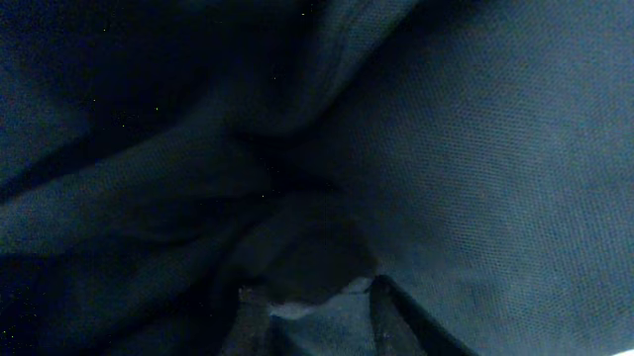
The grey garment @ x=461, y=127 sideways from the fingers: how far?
34 millimetres to the right
